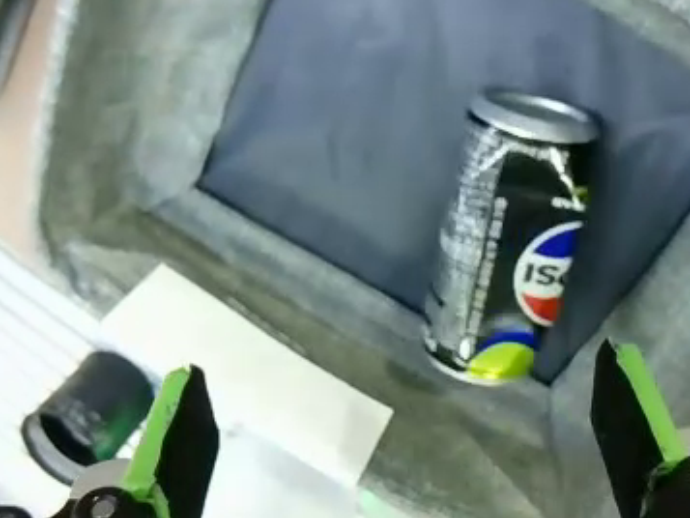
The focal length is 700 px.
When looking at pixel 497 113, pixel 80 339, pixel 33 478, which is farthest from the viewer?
pixel 33 478

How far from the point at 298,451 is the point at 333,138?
0.138 metres

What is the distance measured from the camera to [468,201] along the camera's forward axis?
268 millimetres

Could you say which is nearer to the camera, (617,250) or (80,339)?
(617,250)

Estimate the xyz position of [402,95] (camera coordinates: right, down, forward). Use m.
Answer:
(0.025, -0.071, 0.299)

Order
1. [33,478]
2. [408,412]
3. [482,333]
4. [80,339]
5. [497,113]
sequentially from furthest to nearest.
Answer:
1. [33,478]
2. [80,339]
3. [408,412]
4. [482,333]
5. [497,113]

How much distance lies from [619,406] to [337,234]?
22.2cm

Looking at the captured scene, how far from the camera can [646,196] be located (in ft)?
0.942

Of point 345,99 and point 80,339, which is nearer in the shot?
point 345,99

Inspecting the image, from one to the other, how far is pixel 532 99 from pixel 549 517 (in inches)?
7.27

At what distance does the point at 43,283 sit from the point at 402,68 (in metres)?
0.433

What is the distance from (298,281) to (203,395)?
202 mm

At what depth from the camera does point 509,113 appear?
0.825 ft

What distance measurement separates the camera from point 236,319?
12.33 inches

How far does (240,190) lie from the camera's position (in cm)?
33.9

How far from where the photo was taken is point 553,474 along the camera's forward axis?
32.1cm

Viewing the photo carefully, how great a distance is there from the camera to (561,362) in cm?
33.1

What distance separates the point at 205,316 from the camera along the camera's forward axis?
1.014ft

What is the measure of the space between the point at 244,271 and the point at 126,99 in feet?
0.330

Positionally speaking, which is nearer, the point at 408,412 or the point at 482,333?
the point at 482,333

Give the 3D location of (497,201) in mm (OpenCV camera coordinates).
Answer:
(57, -21, 261)

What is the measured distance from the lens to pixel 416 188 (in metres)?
0.317

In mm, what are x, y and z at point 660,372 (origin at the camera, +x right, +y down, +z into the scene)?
(139, 52, 290)
